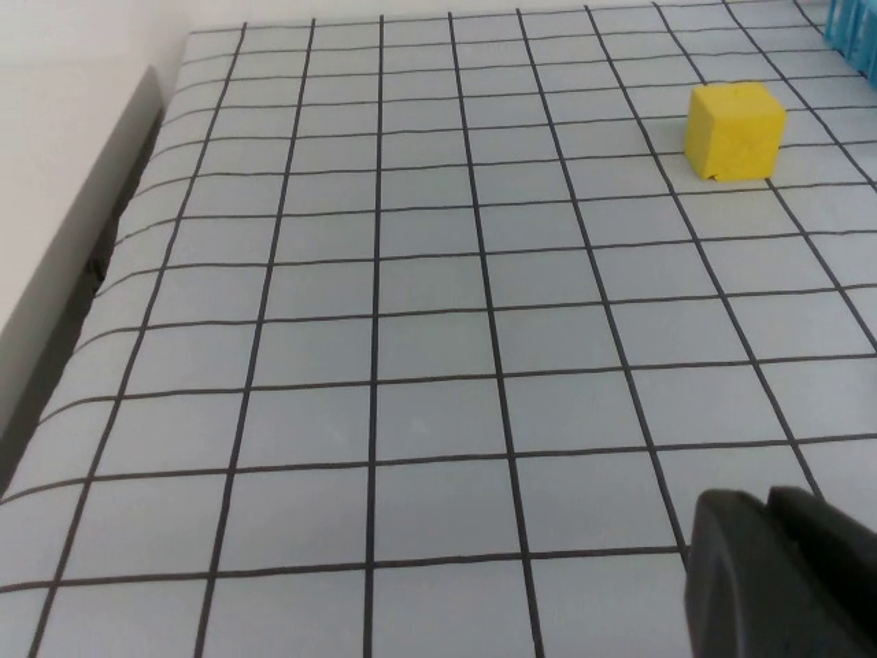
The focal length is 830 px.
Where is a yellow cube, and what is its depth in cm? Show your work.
Position in the image: (737, 130)
Edges: (685, 131), (783, 131)
Size in pixels = 783 − 685 = 98 px
True size ≈ 5.1 cm
Distance = focal length × true size ÷ size in pixels = 830 × 5.1 ÷ 98 = 43.2 cm
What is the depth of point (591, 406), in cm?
32.6
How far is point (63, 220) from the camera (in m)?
0.475
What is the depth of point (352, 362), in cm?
34.9
